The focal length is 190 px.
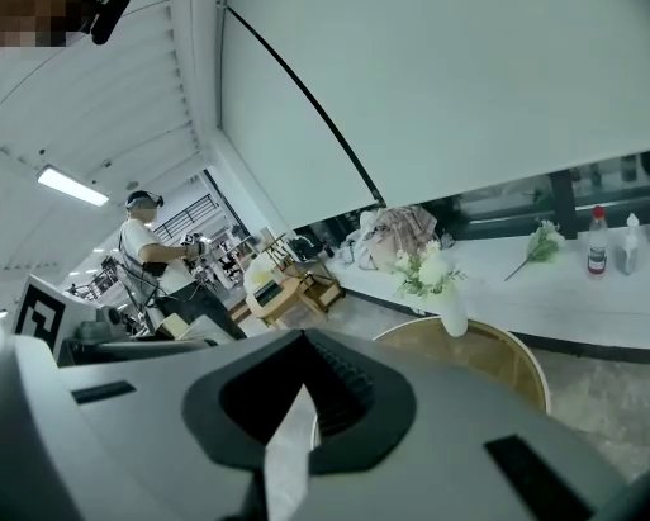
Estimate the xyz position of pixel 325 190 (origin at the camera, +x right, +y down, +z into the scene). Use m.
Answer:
(0.005, -0.542, 1.428)

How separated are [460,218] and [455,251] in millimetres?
248

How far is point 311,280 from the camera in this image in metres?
2.478

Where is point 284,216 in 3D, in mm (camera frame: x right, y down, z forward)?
(-557, -609, 2539)

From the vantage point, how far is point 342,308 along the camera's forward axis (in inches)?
71.85

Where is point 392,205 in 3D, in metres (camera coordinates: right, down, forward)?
(0.392, -0.307, 1.055)

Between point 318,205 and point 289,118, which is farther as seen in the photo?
point 318,205

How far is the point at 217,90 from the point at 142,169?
185.1cm

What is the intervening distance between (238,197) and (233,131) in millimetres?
1270

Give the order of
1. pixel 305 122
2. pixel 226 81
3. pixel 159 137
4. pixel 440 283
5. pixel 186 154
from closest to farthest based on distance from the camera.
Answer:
pixel 440 283
pixel 305 122
pixel 226 81
pixel 159 137
pixel 186 154

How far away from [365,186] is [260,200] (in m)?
1.876

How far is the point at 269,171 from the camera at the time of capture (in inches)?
77.25

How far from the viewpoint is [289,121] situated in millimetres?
1127

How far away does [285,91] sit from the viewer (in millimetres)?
940

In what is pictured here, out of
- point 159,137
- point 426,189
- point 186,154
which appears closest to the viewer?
point 426,189

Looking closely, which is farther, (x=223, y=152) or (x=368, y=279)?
(x=223, y=152)

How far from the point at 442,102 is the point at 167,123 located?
3.055m

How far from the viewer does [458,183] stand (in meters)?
0.681

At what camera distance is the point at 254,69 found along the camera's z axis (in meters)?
0.926

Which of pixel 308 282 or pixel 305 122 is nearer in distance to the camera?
pixel 305 122

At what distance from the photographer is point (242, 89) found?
1.194 meters

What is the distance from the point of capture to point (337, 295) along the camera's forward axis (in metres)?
1.972

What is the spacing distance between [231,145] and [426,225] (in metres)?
2.723
